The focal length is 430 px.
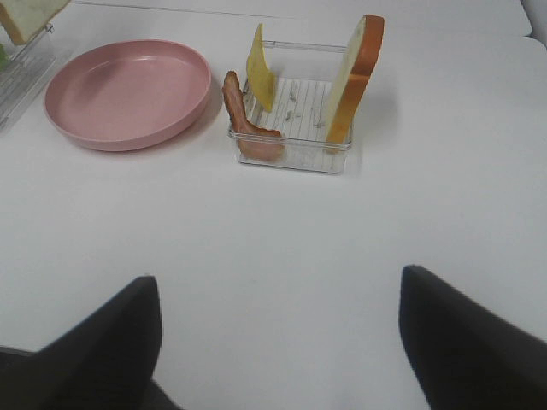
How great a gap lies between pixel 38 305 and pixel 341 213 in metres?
0.294

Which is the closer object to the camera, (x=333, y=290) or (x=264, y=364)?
(x=264, y=364)

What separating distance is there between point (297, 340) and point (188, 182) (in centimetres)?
21.0

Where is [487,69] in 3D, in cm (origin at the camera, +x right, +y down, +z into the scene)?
(29.8, -16.7, 60.1)

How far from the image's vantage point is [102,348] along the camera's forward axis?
0.083m

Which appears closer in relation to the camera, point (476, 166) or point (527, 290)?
point (527, 290)

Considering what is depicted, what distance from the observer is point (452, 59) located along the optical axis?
0.617 metres

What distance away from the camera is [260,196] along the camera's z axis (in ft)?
1.502

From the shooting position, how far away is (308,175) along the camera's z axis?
476mm

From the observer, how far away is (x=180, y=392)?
0.332 m

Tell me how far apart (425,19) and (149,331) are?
0.713 meters

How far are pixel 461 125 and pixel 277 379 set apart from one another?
0.375 m

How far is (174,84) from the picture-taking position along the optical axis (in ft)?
1.889

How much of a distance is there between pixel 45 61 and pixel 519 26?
71.7cm

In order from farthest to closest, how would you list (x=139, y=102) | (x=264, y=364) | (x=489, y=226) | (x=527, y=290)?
(x=139, y=102) → (x=489, y=226) → (x=527, y=290) → (x=264, y=364)

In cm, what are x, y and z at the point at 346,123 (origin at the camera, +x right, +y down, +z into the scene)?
(7.8, -7.1, 45.6)

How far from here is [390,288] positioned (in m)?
0.386

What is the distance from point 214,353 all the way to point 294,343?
0.215 ft

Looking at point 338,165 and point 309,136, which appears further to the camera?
point 309,136

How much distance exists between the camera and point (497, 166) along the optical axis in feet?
1.583

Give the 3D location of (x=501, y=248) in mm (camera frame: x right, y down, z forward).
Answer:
(218, 56, 413)

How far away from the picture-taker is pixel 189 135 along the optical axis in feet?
1.709

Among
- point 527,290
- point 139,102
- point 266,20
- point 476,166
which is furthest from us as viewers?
point 266,20
